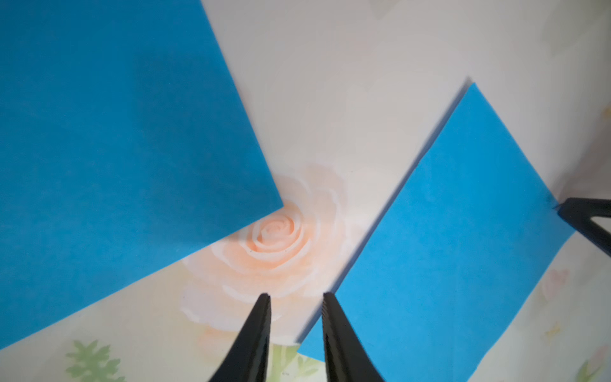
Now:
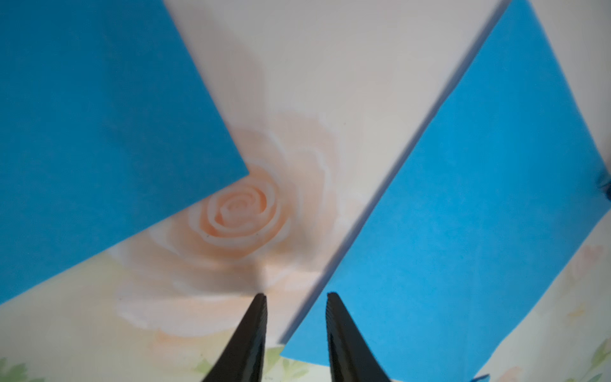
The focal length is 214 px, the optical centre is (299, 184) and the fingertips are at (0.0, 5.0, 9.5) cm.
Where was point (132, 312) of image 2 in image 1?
[190, 308]
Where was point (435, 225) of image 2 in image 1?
[421, 247]
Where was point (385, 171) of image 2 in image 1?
[381, 205]
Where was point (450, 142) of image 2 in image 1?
[430, 184]
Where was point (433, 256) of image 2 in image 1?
[420, 273]
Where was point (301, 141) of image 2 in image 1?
[321, 184]
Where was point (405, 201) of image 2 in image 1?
[397, 228]
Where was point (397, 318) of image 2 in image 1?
[392, 325]
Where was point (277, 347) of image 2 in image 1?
[294, 345]
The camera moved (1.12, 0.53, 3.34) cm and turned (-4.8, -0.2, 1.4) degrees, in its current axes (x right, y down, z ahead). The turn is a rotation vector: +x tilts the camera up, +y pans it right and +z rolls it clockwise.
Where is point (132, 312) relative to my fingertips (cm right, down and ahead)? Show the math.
Same point in image 1: (190, 308)
Lens distortion: small
With the camera's turn undone = (190, 308) rotated by (4.8, 0.2, -1.4) degrees = (198, 287)
Disparity in x = 198 - 132 = 66 px
Pixels from centre = 198 - 299 = -101 px
Depth = (focal length × move right - pixels from centre × move ahead) / disparity = (214 × 1.12 - (-101) × 3.34) / 66 = (239.68 - (-337.34)) / 66 = 577.02 / 66 = 8.7 cm
Right of the camera ≈ -6.8 cm
Down from the camera ≈ 4.9 cm
From the fingertips = (right, down, depth) - fingertips = (-6.8, 4.9, 8.7) - (0.0, 5.0, 9.5) = (-6.8, -0.1, -0.8) cm
Between the fingers? no
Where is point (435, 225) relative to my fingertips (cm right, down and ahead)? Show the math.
Same point in image 1: (421, 247)
Lens distortion: small
With the camera's turn undone = (421, 247) rotated by (4.8, 0.2, -1.4) degrees = (421, 225)
Disparity in x = 421 - 435 = -14 px
Pixels from centre = 421 - 299 = 122 px
Depth = (focal length × move right - pixels from centre × move ahead) / disparity = (214 × 1.12 - 122 × 3.34) / (-14) = (239.68 - 407.48) / (-14) = -167.8 / (-14) = 12.0 cm
Right of the camera ≈ 7.7 cm
Down from the camera ≈ 2.1 cm
From the fingertips = (right, down, depth) - fingertips = (7.7, 2.1, 12.0) - (0.0, 5.0, 9.5) = (7.7, -2.9, 2.5) cm
Between the fingers? no
